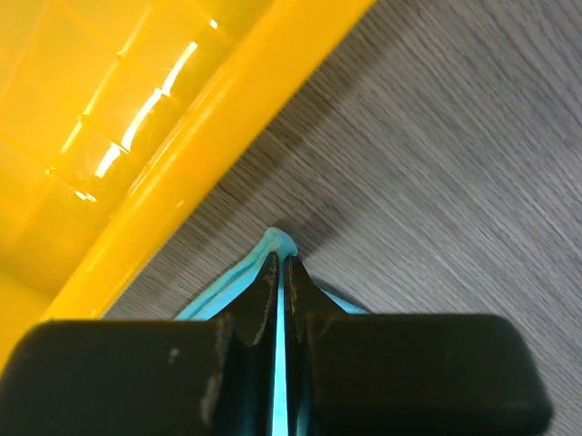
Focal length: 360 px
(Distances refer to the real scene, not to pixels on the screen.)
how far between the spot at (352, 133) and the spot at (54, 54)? about 10.7 cm
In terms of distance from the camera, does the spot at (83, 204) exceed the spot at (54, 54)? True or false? true
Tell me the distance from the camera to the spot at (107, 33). about 11.7 cm
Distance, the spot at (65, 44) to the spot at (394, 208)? about 13.1 cm
